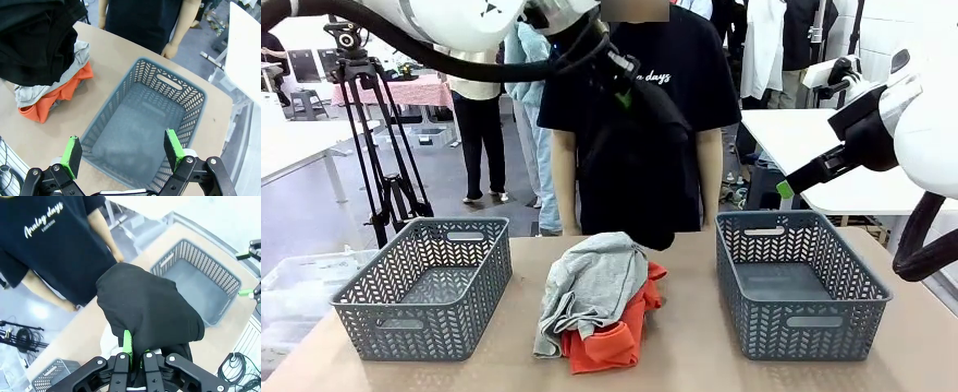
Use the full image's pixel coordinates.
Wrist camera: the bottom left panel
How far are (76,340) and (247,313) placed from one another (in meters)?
0.77

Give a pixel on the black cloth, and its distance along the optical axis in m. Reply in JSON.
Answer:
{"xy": [151, 306], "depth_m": 0.136}

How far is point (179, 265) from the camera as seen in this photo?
63.4cm

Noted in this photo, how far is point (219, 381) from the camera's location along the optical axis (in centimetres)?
6.7

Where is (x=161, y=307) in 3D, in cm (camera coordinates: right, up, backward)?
(2.9, -1.2, -13.7)

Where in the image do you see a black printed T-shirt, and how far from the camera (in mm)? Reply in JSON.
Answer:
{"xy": [44, 241], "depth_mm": 406}

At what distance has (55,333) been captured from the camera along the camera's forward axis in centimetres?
159.6

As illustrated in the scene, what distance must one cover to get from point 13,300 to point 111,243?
7.296 ft

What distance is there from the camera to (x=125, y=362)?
0.318ft

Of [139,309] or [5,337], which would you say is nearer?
[139,309]

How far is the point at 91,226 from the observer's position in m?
0.63

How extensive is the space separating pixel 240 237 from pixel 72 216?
1737mm

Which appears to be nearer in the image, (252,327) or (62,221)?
(62,221)

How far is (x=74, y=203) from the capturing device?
422 mm

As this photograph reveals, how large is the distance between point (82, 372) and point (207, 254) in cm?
56.2

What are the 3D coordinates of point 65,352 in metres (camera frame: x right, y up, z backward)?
(-0.294, -0.264, -0.591)

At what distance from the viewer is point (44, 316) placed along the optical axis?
1.70 metres

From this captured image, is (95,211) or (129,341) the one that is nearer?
(129,341)

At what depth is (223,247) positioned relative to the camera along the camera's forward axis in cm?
153.9
